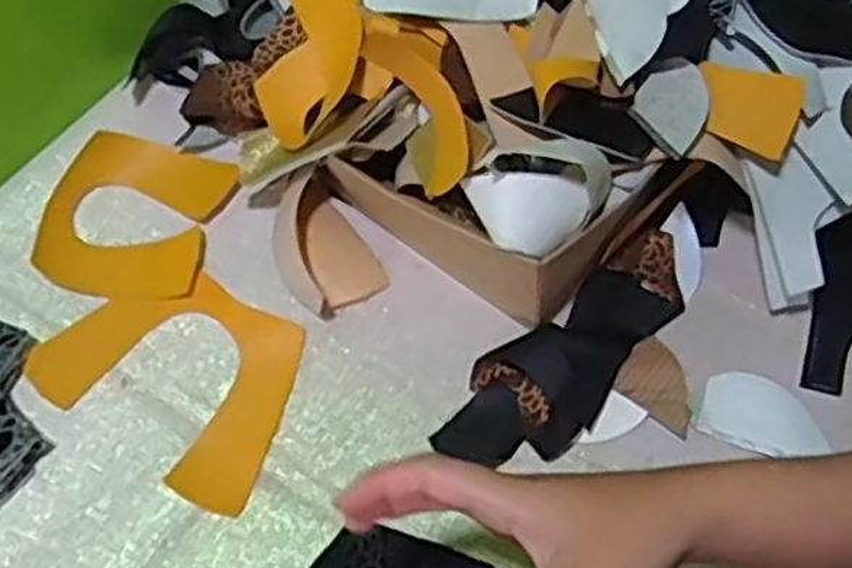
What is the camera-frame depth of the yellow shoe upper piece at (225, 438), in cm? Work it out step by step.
Opposite edges: (33, 347), (260, 471)
True span across the line of sight ≈ 16.7 cm
Span in pixels = √((260 − 33)² + (471 − 347)²) = 259 px
Focal length ≈ 940 px
Depth = focal length × true span / span in pixels = 940 × 16.7 / 259 = 60.6 cm
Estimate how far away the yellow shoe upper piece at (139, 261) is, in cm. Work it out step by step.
Opposite edges: (44, 207), (204, 255)
True span across the line of sight ≈ 11.7 cm
Span in pixels = √((204 − 44)² + (255 − 207)²) = 167 px
Depth = focal length × true span / span in pixels = 940 × 11.7 / 167 = 65.9 cm
